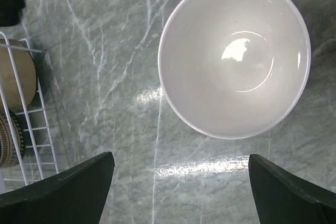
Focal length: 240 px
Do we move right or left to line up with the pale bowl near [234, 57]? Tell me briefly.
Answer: My answer: right.
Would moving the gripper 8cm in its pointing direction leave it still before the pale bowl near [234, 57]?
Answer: yes
